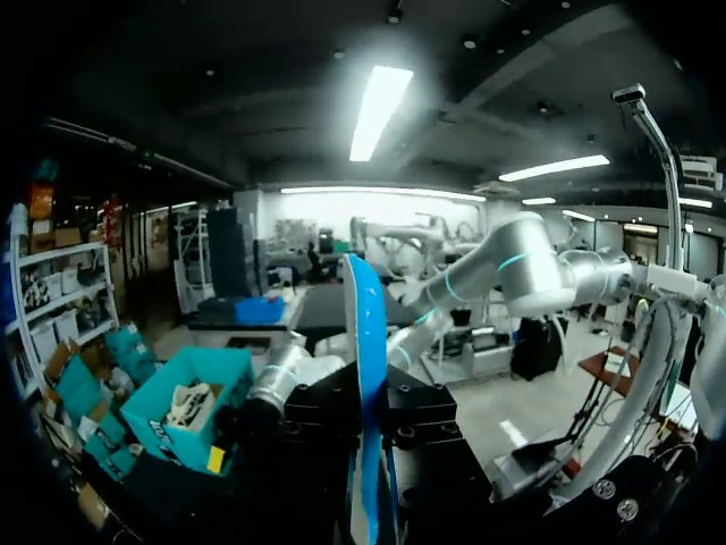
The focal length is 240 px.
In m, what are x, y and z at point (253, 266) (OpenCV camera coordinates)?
(-1.011, -0.108, 1.921)

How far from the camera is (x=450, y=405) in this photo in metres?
0.07

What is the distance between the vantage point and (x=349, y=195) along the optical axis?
4.67 m

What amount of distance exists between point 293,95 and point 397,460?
133.31 inches

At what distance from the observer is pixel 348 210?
4646mm

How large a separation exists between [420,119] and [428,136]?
41.1cm

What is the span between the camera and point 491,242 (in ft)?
1.25

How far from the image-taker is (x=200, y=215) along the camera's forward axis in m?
3.16

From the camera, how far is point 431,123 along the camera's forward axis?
2745mm

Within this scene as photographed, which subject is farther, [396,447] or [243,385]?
[243,385]

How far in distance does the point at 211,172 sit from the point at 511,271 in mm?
4905

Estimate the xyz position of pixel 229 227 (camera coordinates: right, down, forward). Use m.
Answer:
(-1.141, -0.417, 1.691)

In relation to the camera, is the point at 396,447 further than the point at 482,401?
No

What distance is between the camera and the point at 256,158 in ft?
13.35

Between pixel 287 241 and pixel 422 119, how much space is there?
327.8 centimetres

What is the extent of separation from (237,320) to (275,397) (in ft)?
4.19

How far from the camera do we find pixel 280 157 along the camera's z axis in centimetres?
410.6

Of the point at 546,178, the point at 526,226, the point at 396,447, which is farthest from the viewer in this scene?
the point at 546,178

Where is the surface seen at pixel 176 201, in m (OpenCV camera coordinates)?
(-3.481, -1.390, 3.111)

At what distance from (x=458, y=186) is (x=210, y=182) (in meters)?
5.07

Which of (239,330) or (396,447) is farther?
(239,330)

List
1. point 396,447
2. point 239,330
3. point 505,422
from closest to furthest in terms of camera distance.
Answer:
point 396,447 → point 505,422 → point 239,330

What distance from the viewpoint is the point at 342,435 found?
7.1cm
